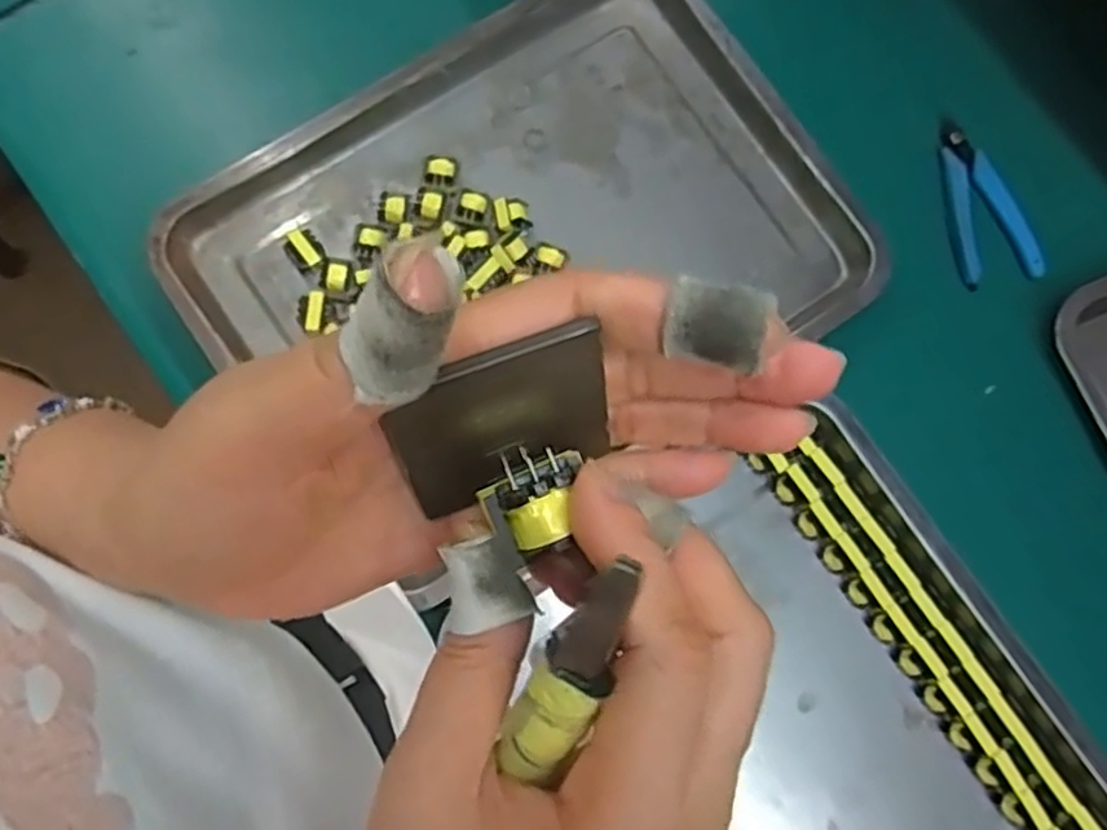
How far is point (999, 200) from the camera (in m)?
0.542
